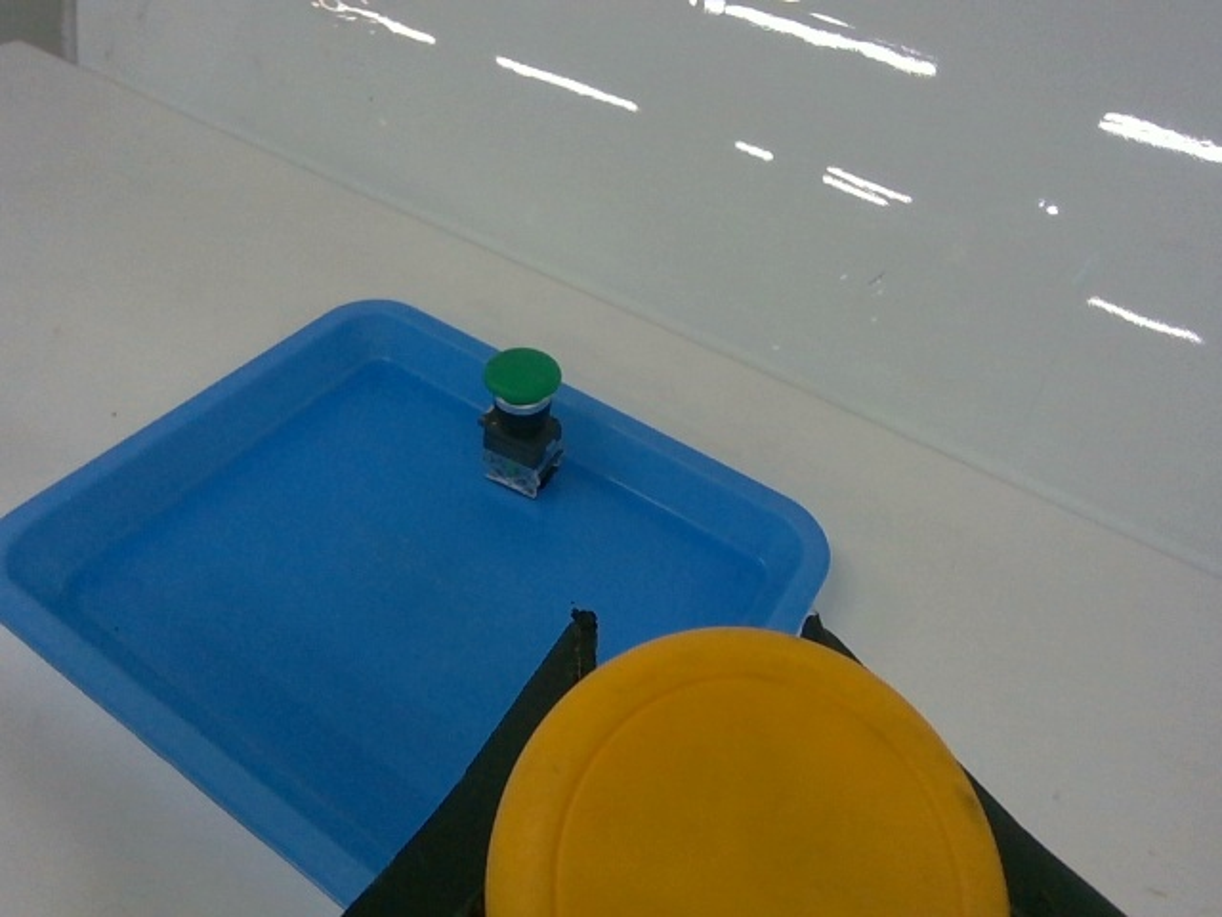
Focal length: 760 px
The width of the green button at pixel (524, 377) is 0.04 m.
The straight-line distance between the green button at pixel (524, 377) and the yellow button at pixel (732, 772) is 0.32 m.
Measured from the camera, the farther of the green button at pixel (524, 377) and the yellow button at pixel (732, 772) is the green button.
